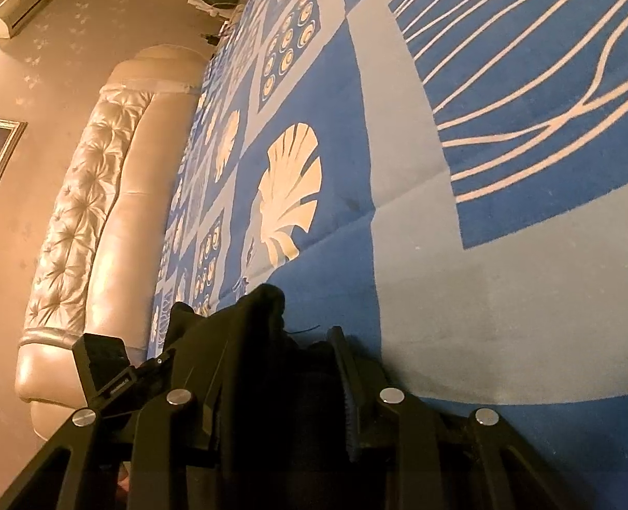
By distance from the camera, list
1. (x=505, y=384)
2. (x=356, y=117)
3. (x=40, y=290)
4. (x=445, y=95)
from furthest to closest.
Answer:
(x=40, y=290)
(x=356, y=117)
(x=445, y=95)
(x=505, y=384)

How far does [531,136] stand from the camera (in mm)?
70

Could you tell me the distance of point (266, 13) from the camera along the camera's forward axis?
49.3cm

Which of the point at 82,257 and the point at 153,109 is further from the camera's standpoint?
the point at 153,109

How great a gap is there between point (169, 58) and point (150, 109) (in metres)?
0.375

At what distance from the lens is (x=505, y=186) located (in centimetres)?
7.8

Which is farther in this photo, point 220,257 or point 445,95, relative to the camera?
point 220,257

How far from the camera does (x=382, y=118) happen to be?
5.24 inches

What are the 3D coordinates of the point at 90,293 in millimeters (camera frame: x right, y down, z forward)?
(-804, 141, 952)

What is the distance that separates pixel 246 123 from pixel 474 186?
0.354 meters

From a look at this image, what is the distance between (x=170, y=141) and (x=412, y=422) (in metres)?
1.419

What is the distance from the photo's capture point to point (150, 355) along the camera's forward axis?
0.900 metres

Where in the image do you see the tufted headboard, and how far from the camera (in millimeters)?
[89,211], 1052 millimeters

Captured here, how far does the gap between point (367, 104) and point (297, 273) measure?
0.315 ft

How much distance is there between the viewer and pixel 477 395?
72 mm

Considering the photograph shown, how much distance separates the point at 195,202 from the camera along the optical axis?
2.194 ft

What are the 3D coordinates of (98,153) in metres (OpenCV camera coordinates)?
(-0.939, -0.459, 1.133)

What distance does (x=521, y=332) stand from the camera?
66 mm
